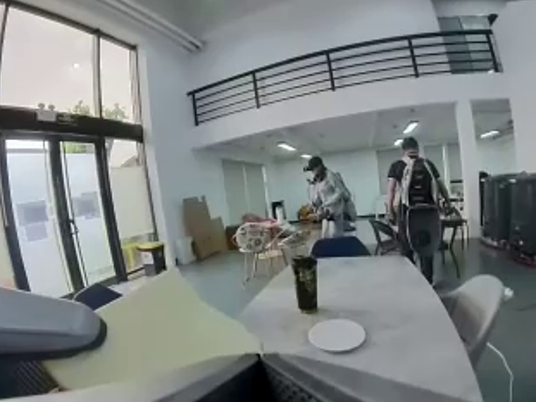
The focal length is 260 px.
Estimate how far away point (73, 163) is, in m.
3.362
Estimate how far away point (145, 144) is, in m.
4.540
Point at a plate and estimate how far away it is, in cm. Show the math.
Location: (336, 335)
Endpoints: (307, 335), (366, 335)
Size in pixels = 366 − 307 = 59 px
True size ≈ 16.0 cm
Distance from the camera = focal length × true size / size in pixels = 260 × 16.0 / 59 = 70.5 cm
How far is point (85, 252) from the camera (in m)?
3.520
